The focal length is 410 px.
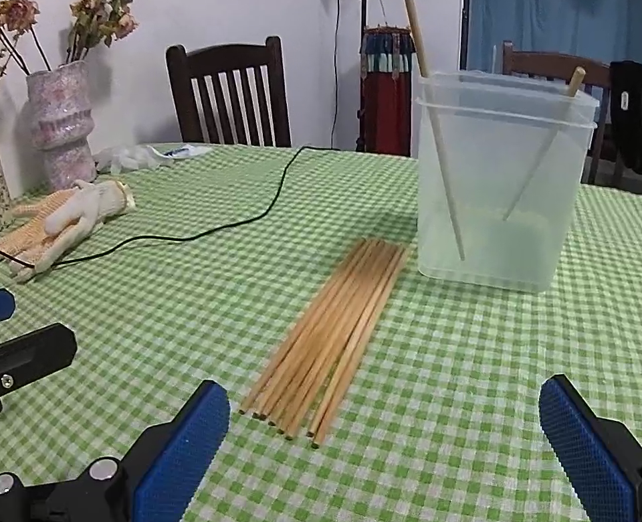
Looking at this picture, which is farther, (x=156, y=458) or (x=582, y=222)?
(x=582, y=222)

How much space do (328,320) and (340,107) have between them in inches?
68.24

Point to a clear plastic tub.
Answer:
(498, 184)

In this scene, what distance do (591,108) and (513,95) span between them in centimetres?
6.2

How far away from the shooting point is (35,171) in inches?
27.48

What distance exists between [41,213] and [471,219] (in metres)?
0.617

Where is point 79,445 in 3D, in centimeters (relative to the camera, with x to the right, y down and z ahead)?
(-16.5, 11.8, 22.0)

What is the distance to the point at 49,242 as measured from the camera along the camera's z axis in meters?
0.446

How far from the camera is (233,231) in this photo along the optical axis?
18.65 inches

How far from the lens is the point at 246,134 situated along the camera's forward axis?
42.70 inches

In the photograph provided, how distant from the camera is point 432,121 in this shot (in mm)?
300

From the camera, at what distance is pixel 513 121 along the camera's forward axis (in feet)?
0.882

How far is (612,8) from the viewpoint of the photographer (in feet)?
6.499

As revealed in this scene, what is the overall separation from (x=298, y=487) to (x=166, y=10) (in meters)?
1.155

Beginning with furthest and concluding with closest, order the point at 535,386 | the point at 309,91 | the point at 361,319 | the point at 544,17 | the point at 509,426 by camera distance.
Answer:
the point at 544,17 → the point at 309,91 → the point at 361,319 → the point at 535,386 → the point at 509,426

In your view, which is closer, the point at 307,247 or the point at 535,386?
the point at 535,386

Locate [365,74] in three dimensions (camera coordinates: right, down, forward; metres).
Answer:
(0.172, -0.809, 1.659)

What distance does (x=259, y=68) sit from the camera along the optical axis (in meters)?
1.077
